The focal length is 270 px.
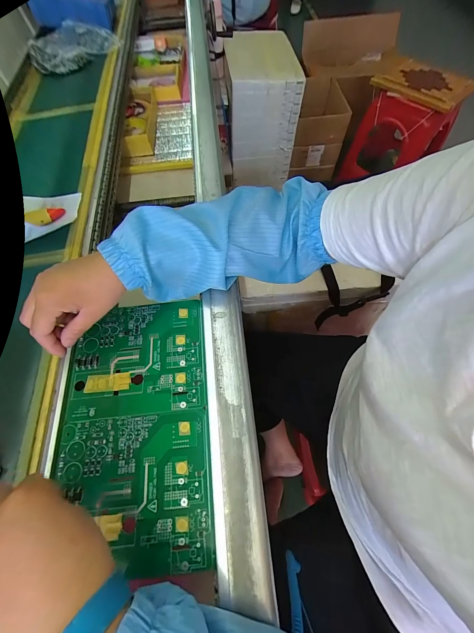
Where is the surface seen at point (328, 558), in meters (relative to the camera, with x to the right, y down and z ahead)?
(0.142, 0.377, 0.419)

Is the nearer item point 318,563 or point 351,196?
point 351,196

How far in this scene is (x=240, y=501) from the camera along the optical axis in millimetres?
253

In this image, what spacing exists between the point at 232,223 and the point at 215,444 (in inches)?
10.13

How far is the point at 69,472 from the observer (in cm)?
28.3

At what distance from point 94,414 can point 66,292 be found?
0.141m

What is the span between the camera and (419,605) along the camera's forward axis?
316 mm

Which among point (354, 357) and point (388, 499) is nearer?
point (388, 499)

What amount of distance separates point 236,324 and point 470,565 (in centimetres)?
26.4

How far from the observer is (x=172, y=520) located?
25.9 cm

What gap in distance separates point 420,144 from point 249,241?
113.4 cm

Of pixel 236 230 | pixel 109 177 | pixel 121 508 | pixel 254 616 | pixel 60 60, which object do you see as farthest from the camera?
pixel 60 60

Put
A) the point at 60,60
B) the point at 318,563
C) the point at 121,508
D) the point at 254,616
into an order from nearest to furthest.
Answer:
the point at 254,616 → the point at 121,508 → the point at 318,563 → the point at 60,60

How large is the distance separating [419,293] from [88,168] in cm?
56.6

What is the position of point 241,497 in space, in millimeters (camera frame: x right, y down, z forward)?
(4, 171, 255)

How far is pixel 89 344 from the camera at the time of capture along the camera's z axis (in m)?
0.347

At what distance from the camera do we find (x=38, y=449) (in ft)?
0.941

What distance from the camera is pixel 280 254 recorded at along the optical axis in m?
0.362

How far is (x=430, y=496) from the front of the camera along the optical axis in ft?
0.663

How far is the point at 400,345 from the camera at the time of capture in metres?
0.266

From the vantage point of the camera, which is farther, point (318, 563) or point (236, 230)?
point (318, 563)

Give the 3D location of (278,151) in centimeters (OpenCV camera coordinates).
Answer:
(21.2, -84.7, 138.1)

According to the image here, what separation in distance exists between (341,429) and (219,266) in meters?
0.306
